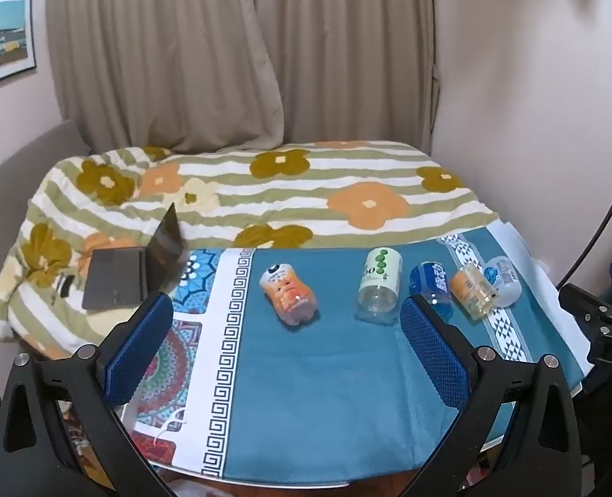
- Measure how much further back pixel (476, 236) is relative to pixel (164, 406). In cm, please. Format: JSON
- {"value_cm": 27.3}
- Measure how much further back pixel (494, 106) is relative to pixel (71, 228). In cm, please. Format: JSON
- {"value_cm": 12.5}
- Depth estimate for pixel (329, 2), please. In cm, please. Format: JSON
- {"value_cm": 92.6}
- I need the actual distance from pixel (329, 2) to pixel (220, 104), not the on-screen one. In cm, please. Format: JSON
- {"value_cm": 79.1}
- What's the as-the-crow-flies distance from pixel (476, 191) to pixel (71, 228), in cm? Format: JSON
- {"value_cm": 169.2}
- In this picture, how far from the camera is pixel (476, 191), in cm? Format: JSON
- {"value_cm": 107.0}
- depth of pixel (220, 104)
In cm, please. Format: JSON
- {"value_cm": 119.3}
